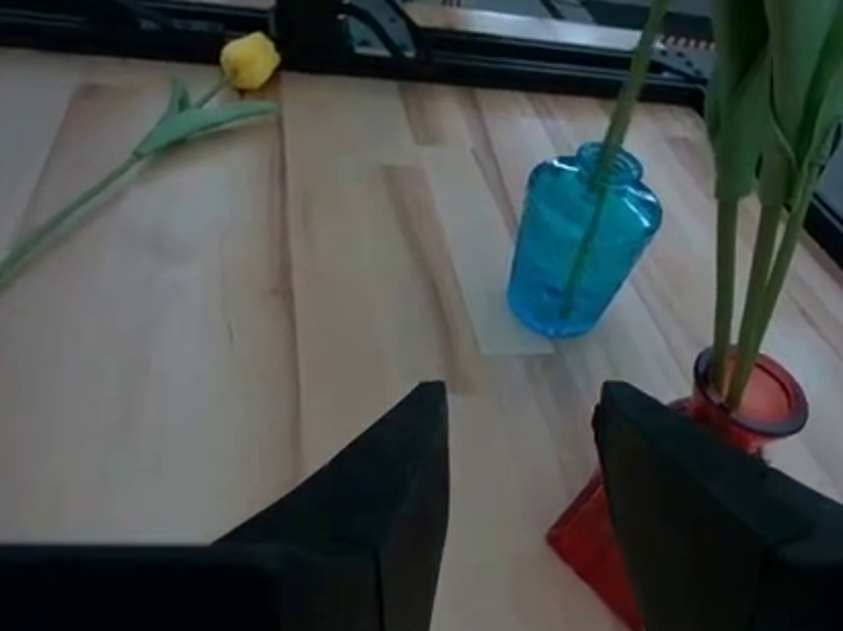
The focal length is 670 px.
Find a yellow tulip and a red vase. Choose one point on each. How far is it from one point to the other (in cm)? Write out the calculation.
Yellow tulip: at (247, 58), depth: about 47.6 cm
Red vase: at (770, 418), depth: about 20.4 cm
Gap in the image plane: about 32.4 cm
Depth gap = 47.6 - 20.4 = 27.2 cm
Distance = sqrt(gap in the image plane^2 + depth gap^2) = sqrt(32.4^2 + 27.2^2) = 42.3 cm
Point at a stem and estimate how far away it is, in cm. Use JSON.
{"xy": [64, 218], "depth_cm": 35.5}
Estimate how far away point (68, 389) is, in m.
0.280
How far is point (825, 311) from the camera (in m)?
0.438
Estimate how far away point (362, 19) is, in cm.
53.8
